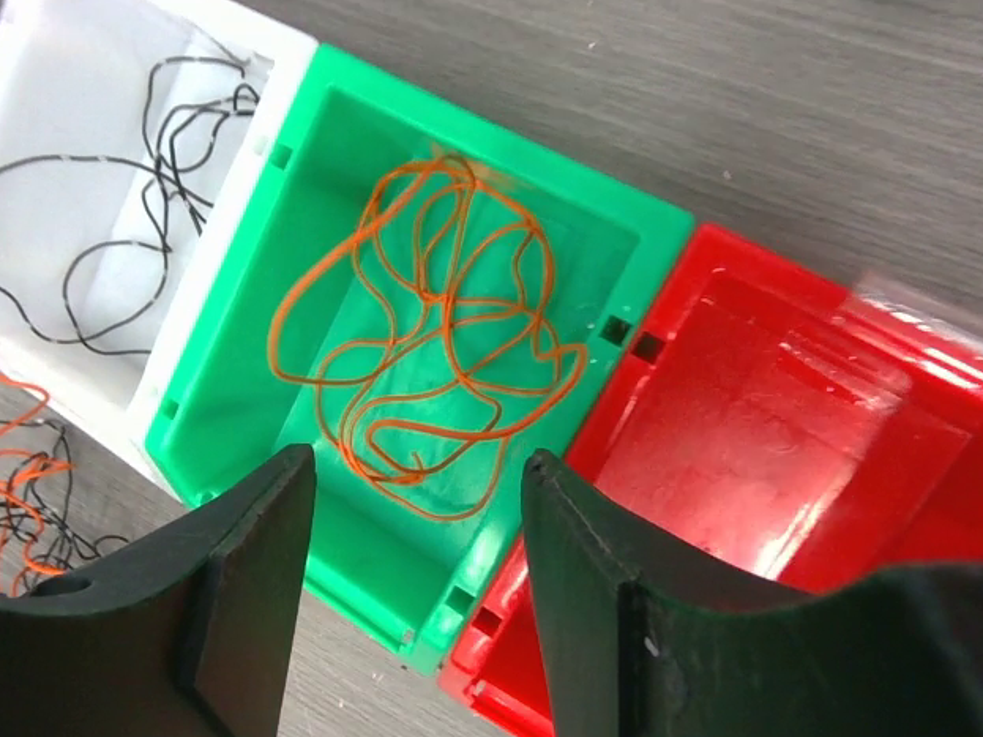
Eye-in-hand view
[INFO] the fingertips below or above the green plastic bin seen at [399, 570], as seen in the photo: Above.
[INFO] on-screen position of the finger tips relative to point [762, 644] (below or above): Above.
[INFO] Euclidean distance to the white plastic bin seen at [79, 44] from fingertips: 21.0 cm.
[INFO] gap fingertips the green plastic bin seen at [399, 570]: 12.8 cm.
